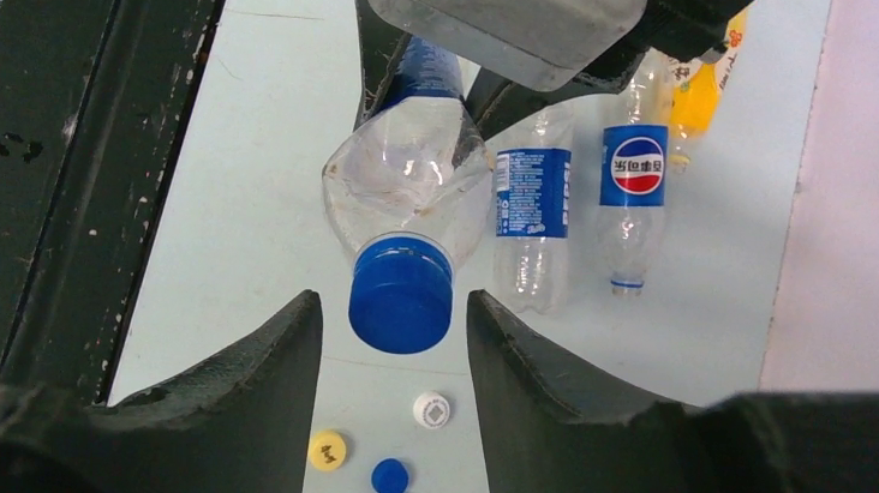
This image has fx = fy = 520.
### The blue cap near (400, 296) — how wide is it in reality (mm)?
About 29 mm.

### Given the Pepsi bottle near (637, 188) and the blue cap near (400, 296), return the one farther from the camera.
The Pepsi bottle.

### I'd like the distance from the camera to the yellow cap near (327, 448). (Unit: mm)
About 407 mm.

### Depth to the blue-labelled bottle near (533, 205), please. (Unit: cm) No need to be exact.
About 43 cm.

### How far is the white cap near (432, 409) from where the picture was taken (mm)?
About 446 mm.

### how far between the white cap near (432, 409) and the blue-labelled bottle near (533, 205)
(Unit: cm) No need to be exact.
About 19 cm.

